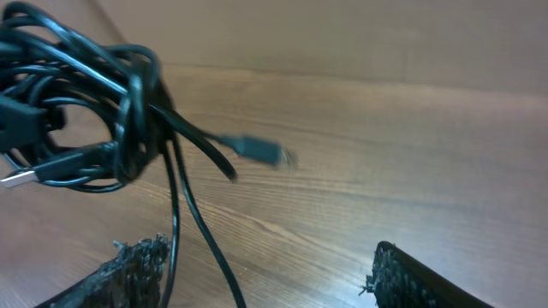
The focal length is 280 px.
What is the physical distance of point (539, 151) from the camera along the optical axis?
0.437 meters

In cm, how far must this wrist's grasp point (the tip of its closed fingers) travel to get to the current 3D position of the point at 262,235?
39.9

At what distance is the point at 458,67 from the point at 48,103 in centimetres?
61.4

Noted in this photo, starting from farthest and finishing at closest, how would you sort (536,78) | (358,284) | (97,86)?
(536,78) → (358,284) → (97,86)

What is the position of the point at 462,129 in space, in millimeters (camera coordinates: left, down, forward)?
(-342, -41, 492)

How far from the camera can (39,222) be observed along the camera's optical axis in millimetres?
635

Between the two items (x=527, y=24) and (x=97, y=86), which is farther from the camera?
(x=527, y=24)

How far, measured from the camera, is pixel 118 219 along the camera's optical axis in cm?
58.0

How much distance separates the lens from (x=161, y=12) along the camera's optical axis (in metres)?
0.709

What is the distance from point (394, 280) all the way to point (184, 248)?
0.486 m

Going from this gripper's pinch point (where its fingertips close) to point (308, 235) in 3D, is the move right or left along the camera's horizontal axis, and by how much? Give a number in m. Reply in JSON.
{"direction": "right", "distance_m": 0.061}

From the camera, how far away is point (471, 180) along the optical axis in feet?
1.445

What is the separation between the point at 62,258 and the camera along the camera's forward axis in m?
0.560

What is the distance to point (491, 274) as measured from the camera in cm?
36.7

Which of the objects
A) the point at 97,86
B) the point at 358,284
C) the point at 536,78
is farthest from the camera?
the point at 536,78

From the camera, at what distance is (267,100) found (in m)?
0.664

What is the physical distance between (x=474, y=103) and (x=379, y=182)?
0.246 metres

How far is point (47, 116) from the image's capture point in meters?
0.139

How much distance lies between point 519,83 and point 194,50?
2.423 feet

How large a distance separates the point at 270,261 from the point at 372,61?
446mm

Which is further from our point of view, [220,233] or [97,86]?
[220,233]

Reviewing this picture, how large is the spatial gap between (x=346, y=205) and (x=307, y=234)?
8.2 centimetres

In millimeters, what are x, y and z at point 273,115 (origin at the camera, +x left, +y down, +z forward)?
(-5, -85, 632)

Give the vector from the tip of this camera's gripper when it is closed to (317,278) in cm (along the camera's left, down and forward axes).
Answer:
(-6.9, 15.6, 32.3)

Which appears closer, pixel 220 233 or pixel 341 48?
pixel 220 233

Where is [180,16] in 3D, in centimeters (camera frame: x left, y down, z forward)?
(23.1, -34.4, 69.6)

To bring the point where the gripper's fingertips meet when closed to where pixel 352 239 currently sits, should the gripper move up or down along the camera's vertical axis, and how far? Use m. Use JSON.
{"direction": "down", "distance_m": 0.103}
